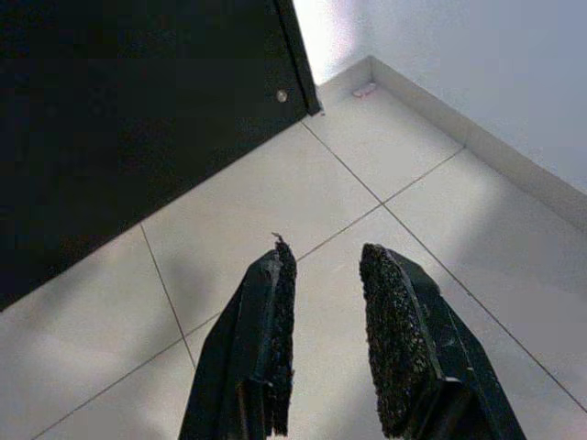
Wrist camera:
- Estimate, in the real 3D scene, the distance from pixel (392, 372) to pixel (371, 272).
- 1.2 inches
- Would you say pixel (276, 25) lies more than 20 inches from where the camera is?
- yes
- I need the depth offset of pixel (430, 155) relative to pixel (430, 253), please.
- 5.2 inches
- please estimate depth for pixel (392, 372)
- 3.1 inches
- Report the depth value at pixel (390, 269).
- 3.7 inches
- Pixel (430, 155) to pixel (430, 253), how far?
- 11.0 inches
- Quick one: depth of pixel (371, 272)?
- 4.2 inches
